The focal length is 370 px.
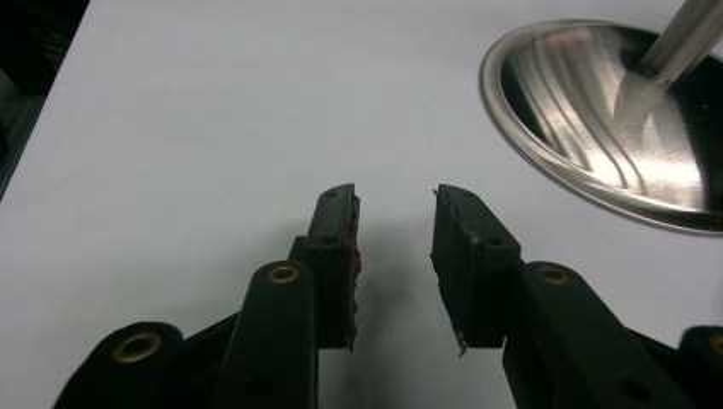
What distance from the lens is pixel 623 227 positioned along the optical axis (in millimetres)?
136

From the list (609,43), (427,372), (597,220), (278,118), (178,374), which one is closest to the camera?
(178,374)

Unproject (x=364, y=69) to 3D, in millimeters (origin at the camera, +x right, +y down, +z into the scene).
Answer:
(1, -69, 188)

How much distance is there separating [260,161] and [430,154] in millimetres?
70

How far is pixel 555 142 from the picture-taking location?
0.157 m

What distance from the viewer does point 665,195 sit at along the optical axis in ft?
0.466

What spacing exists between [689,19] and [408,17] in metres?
0.131

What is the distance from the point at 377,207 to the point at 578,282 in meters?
0.080

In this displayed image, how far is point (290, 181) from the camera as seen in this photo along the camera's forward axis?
0.144 meters

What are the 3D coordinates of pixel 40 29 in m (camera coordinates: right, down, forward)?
(-0.906, -0.494, 1.037)

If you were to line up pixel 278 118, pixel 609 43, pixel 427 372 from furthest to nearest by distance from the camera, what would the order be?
pixel 609 43
pixel 278 118
pixel 427 372

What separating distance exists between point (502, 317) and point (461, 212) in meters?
0.025

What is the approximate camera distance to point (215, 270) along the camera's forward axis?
0.122 m

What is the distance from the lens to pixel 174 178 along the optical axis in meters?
0.143

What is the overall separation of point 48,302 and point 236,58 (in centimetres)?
13.4

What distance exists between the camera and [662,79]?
0.160 m

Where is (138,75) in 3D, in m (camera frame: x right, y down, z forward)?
(-0.108, -0.063, 0.179)

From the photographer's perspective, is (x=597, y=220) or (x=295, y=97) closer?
(x=597, y=220)

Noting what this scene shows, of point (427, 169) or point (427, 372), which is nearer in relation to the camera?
point (427, 372)

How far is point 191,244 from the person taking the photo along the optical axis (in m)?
0.127

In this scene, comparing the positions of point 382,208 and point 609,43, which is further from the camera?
point 609,43

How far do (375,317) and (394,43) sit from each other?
152 millimetres

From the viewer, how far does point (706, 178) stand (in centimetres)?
14.7
